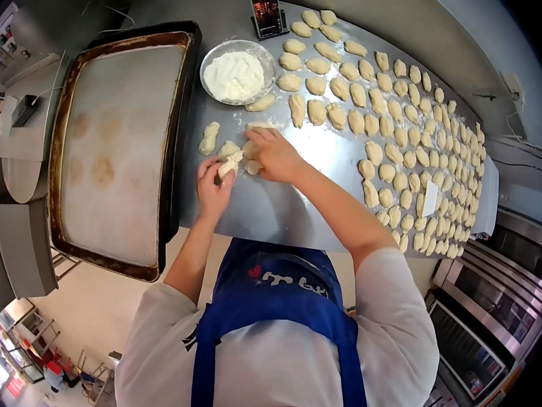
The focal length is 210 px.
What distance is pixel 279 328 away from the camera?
22.3 cm

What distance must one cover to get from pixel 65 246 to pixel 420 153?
119.7 centimetres

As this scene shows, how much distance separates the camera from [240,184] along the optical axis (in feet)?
1.814

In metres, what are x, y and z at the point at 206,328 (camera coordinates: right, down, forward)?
(-0.081, 0.165, 0.227)

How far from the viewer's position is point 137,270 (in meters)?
0.410

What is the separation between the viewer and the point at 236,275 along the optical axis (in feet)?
1.689

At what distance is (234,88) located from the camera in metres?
0.475

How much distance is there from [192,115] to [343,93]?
43.1 centimetres

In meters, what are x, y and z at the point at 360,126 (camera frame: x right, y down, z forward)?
(0.263, -0.219, 0.533)

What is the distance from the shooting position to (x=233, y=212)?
0.576 m

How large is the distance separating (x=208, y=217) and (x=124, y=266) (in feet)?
0.898

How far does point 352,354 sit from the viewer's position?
180 millimetres

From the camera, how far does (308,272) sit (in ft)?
1.612

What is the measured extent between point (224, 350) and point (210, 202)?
0.956 feet

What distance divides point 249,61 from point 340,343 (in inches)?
24.56

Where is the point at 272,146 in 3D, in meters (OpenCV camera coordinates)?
(0.004, -0.122, 0.437)

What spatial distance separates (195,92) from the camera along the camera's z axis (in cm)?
50.0
